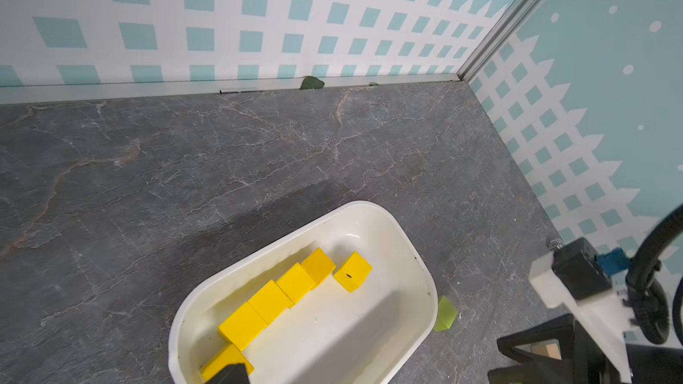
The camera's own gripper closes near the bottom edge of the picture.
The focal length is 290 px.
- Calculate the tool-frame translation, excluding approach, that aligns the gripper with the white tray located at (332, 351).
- 0.056 meters to the left, 0.178 meters down.
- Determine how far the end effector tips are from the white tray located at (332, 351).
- 0.246 meters.
